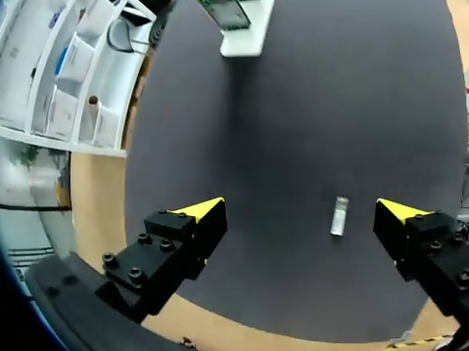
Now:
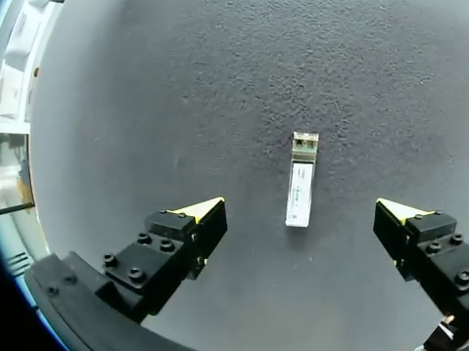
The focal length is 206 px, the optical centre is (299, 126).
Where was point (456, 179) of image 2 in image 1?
hidden
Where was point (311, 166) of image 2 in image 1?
[345, 212]
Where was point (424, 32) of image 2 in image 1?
[408, 142]
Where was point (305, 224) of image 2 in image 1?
[342, 235]
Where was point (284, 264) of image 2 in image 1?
[331, 253]
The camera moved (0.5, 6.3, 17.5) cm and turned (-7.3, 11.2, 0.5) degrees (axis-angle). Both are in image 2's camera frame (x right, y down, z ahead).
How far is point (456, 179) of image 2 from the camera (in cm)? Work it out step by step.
In image 1: hidden, so can't triangulate
Depth by eye ≈ 12.6 cm
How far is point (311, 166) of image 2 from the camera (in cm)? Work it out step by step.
In image 1: (345, 212)
Lens distortion: too large to triangulate
Depth by eye ≈ 11.4 cm
